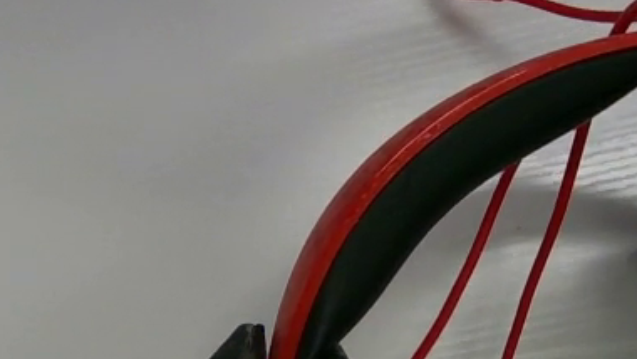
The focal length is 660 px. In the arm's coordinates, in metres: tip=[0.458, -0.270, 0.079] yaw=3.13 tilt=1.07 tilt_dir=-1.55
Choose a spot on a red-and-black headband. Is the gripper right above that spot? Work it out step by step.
Red-and-black headband: pixel (440, 133)
Going straight down, the gripper lands at: (284, 339)
Error right in the image ≈ 0.032 m
Error up in the image ≈ 0.031 m
Image right, in the arm's axes = (cos(yaw), sin(yaw)) = (cos(3.13), sin(3.13)) = (-1.000, 0.012)
Image up, in the arm's axes = (-sin(yaw), cos(yaw)) = (-0.012, -1.000)
Move = error right × image right + error up × image up = 0.032 × (-1.000, 0.012) + 0.031 × (-0.012, -1.000) = (-0.032, -0.031) m
New position = tip + move = (0.458, -0.270) + (-0.032, -0.031) = (0.426, -0.301) m
Length of the move = √((-0.032)² + (-0.031)²) = 0.045 m
Lined up (within 0.02 m)? 0.045 ≥ 0.02, so no
